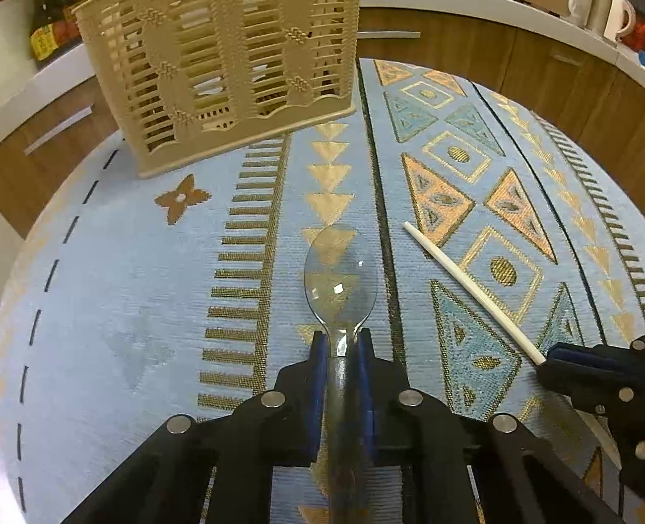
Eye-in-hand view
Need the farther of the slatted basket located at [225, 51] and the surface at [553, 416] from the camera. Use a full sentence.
In this photo, of the slatted basket located at [225, 51] and the surface at [553, 416], the more distant one is the slatted basket located at [225, 51].
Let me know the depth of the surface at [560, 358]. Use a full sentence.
The surface at [560, 358] has a depth from the camera of 10.5 centimeters.
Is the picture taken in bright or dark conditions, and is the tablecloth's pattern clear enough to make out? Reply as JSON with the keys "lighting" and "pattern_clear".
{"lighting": "bright", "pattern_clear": true}
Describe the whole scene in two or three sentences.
A black gripper holds a clear spoon above a table covered with a light blue cloth decorated with triangles, diamonds and stripes. A cream slatted basket sits on the far side of the table, and a thin pale stick lies towards the right, near another black gripper. Wooden cabinets with light countertops curve around the background.
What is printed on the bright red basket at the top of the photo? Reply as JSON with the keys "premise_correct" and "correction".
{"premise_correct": false, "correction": "The basket is cream or beige rather than bright red, and it has slats and raised decoration with no print visible."}
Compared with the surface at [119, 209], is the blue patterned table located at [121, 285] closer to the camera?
Yep
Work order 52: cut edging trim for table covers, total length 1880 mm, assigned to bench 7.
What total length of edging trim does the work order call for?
The work order calls for 1880 mm of edging trim.
